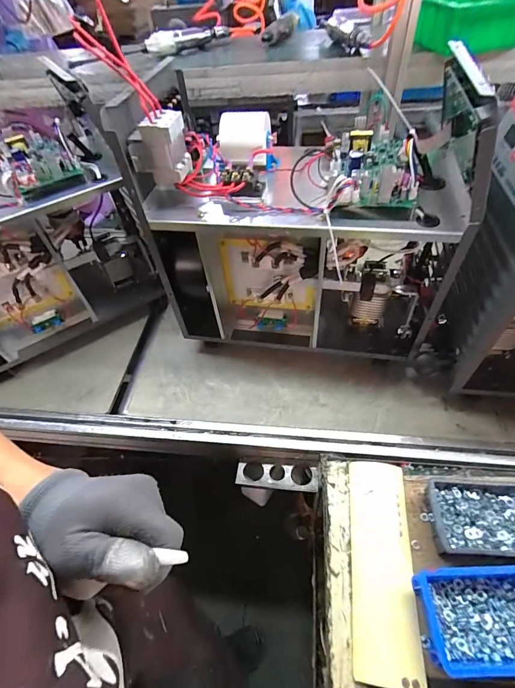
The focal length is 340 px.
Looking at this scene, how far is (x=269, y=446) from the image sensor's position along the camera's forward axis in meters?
0.615

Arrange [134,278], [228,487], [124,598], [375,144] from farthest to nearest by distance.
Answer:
[228,487] → [134,278] → [375,144] → [124,598]

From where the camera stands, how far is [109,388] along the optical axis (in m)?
0.725

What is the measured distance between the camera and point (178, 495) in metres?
1.288

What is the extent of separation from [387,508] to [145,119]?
65.1 cm

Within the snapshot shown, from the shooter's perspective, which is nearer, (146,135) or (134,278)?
(146,135)

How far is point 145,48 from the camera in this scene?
2.702 feet

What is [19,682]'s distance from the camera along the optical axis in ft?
0.489

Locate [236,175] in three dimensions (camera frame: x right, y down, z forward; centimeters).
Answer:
(-3.2, -25.2, 50.7)

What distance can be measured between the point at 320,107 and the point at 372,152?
125.8 centimetres

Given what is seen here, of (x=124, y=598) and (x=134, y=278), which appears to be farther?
(x=134, y=278)

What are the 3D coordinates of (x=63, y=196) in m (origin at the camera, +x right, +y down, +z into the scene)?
(-0.335, -0.255, 0.587)

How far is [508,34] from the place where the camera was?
2.186 ft

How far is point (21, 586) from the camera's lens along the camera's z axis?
0.174 m

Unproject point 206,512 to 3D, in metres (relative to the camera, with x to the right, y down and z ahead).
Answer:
(-0.187, 0.621, 1.250)

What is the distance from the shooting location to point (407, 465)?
550 millimetres

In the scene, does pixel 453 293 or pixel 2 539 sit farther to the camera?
pixel 453 293

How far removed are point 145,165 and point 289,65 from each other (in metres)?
0.426

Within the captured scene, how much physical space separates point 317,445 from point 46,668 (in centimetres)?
49.5

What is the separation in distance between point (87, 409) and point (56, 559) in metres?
0.542

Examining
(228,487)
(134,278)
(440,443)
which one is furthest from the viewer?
(228,487)

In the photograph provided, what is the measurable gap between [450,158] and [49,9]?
1281 mm

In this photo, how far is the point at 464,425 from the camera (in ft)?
1.993
